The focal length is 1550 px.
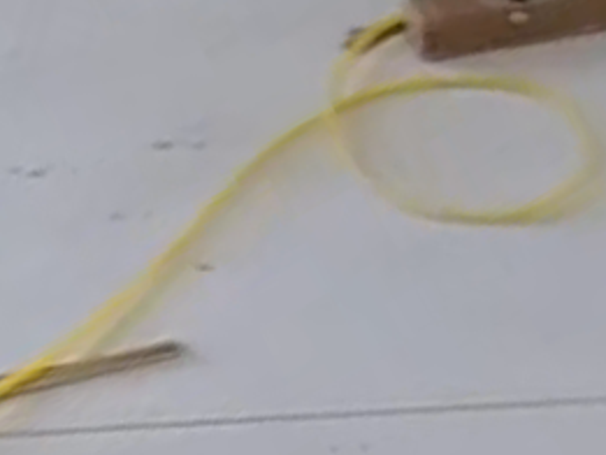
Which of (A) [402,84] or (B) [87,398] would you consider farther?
(A) [402,84]

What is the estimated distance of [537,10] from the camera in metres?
1.340

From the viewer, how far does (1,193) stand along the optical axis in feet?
4.115

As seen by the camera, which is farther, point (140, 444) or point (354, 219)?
point (354, 219)

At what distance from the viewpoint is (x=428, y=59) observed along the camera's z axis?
1.329m

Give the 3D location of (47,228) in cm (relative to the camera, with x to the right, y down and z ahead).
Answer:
(-19.8, 0.1, 122.0)

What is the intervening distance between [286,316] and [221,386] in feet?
0.272

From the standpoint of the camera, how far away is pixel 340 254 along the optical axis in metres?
1.194

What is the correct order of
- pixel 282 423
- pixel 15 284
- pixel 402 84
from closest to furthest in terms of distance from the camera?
pixel 282 423, pixel 15 284, pixel 402 84

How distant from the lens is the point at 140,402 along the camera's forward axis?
109.0 cm

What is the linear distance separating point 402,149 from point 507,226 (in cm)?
11.1

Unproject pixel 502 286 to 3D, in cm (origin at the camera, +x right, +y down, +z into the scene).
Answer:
(15.3, 4.5, 117.6)

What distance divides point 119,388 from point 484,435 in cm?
26.7

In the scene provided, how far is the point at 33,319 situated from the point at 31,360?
41 millimetres

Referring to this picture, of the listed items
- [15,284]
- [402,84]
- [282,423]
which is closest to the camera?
[282,423]

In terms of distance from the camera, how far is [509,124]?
1260mm

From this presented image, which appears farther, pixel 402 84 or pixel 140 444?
pixel 402 84

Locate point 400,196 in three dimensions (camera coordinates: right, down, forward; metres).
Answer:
(0.078, -0.025, 1.231)

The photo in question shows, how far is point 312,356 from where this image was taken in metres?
1.133

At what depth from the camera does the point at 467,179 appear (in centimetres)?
123.5

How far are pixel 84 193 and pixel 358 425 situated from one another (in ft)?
1.106

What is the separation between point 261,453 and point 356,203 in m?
0.257

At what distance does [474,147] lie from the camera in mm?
1252
